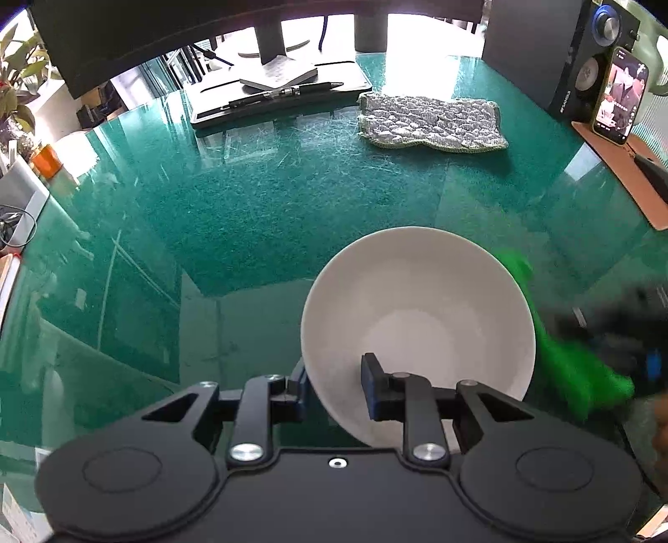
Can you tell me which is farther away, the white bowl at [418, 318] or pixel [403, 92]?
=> pixel [403, 92]
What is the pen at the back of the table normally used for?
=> It is normally used for writing or drawing.
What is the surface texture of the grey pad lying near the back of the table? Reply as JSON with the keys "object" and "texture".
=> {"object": "grey pad", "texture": "bumpy"}
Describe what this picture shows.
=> A black gripper is at a white bowl on a glossy green table, with a bright green cloth beside the bowl and a grey pad, a pen, a phone and a black speaker further back.
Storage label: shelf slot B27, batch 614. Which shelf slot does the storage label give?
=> Slot B27
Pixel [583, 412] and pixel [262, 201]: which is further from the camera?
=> pixel [262, 201]
